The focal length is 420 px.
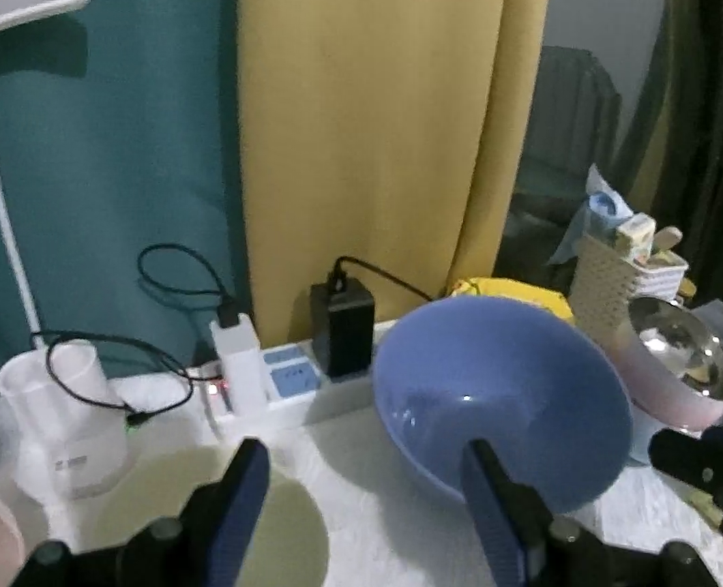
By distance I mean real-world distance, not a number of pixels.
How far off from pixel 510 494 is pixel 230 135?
0.30 m

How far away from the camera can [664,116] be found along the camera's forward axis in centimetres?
83.0

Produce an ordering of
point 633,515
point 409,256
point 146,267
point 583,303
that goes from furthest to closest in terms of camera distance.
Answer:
point 583,303 → point 409,256 → point 146,267 → point 633,515

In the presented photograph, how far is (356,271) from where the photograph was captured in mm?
344

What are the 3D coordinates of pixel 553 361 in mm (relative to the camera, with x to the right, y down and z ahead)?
(139, 46, 277)

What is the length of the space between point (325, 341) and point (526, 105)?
24.4 centimetres

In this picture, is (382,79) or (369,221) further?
(369,221)

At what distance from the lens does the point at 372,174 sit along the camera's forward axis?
0.973ft

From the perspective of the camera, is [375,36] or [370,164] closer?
[375,36]

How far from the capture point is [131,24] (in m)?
0.21

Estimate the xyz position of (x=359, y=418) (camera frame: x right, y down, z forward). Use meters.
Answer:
(-0.002, 0.097, 0.317)

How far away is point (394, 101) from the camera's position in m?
0.27

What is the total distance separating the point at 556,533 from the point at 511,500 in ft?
0.05

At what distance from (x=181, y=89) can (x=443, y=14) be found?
186 mm

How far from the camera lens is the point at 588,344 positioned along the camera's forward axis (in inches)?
10.14

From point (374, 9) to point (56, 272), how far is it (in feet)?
0.94

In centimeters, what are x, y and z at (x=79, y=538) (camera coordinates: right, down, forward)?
(-18.9, 15.4, 19.4)

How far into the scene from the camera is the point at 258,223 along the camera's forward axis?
29.5 centimetres

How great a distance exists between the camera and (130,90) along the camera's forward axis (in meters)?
0.23

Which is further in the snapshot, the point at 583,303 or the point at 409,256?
the point at 583,303

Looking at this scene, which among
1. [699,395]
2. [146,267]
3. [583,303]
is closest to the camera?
[699,395]

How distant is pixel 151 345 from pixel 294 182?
18.3 centimetres

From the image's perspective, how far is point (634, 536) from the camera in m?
0.21
